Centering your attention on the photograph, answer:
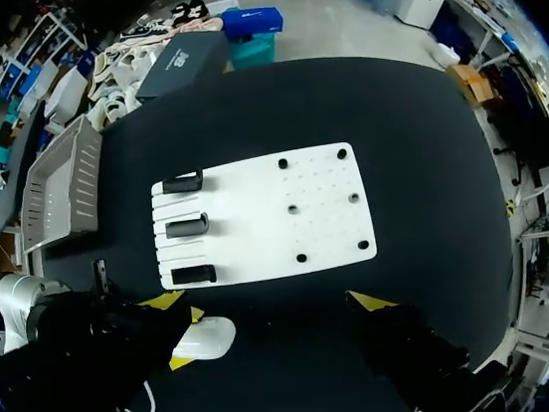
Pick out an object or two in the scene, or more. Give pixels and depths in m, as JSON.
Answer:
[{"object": "case", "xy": [203, 339], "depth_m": 0.119}]

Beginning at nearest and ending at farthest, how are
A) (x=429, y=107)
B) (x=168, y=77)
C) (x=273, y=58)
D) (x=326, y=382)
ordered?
(x=326, y=382), (x=429, y=107), (x=168, y=77), (x=273, y=58)

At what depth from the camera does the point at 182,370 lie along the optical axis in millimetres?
236

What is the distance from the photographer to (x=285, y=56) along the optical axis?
4.088 feet

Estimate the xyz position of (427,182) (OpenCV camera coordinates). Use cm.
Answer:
(23.7, -3.9, 26.2)

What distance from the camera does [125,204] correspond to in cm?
29.2

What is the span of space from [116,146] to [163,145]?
0.424 feet

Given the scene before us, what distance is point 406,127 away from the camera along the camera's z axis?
280 mm

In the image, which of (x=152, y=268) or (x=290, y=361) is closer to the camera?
(x=290, y=361)

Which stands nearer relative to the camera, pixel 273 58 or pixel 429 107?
pixel 429 107

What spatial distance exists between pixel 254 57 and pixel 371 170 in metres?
1.012

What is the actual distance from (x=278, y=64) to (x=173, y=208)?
0.305 meters

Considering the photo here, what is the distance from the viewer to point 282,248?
25.4 cm

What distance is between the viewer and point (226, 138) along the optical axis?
295 millimetres

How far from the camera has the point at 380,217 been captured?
0.259 meters

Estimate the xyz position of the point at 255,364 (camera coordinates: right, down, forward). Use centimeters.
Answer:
(-2.6, 22.4, 23.5)

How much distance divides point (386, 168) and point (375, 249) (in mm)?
117

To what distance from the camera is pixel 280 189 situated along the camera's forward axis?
10.50 inches
